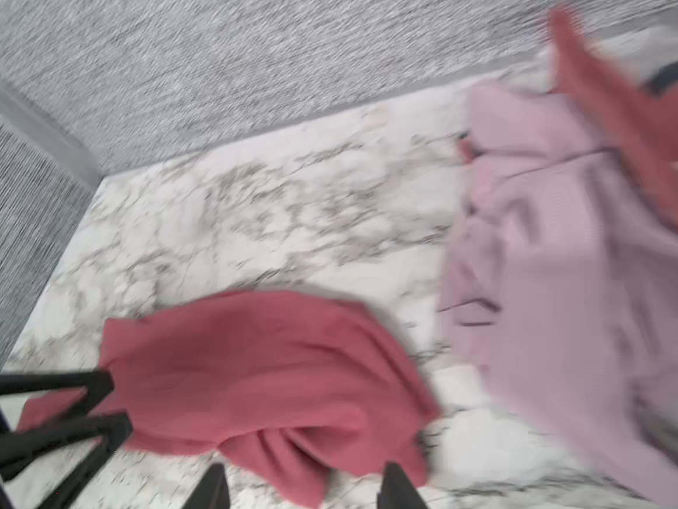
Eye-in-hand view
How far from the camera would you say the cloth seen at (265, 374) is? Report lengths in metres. 0.342
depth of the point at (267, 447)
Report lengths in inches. 12.1
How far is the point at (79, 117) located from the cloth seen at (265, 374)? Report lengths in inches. 24.5
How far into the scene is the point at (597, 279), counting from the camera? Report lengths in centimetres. 22.0
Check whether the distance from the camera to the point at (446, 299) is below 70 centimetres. yes
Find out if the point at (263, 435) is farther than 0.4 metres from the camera no
